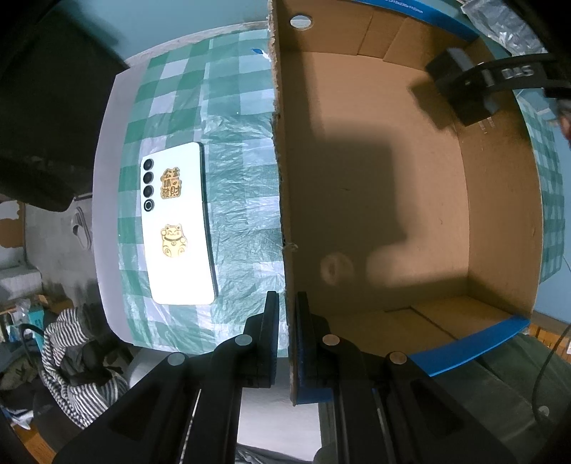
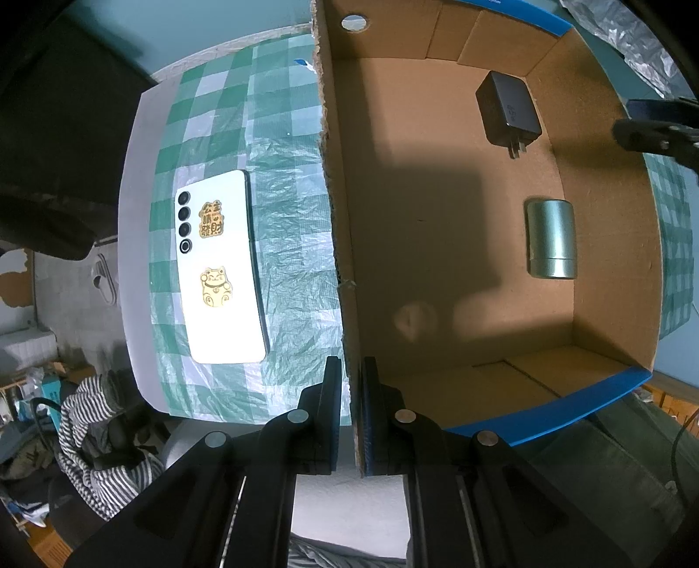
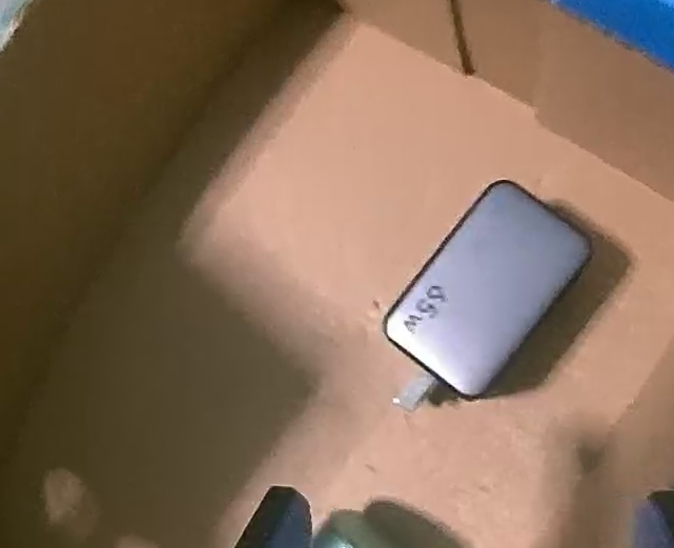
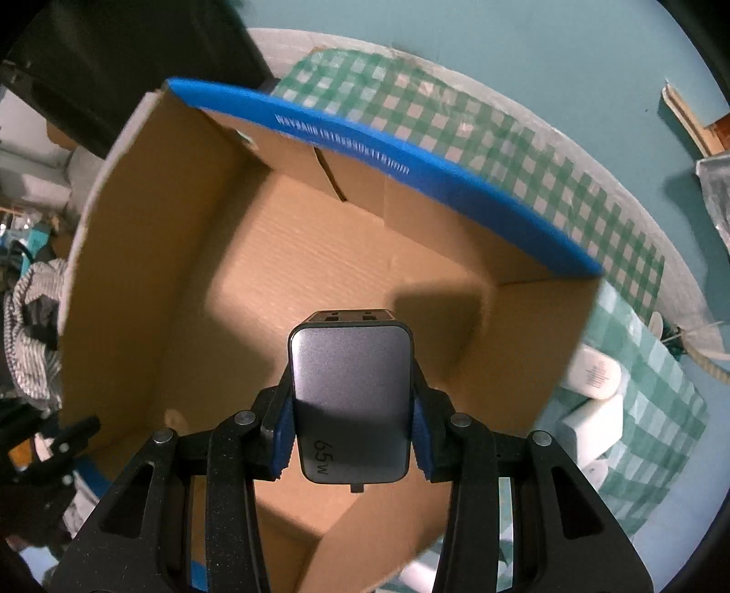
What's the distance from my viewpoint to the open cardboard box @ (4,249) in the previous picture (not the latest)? roughly 229 millimeters
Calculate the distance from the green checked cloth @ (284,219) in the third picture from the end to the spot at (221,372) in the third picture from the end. roughly 146 millimeters
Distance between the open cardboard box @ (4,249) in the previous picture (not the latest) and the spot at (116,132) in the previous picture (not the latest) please roughly 63 millimeters
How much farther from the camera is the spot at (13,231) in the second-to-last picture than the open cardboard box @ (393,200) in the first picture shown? 34 millimeters
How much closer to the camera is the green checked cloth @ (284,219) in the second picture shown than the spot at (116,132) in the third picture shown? 45 millimeters
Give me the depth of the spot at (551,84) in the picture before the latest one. roughly 208 millimeters
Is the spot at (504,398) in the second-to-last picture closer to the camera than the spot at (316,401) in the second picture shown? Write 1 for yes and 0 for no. 0
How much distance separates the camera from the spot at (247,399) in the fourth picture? roughly 207 millimeters
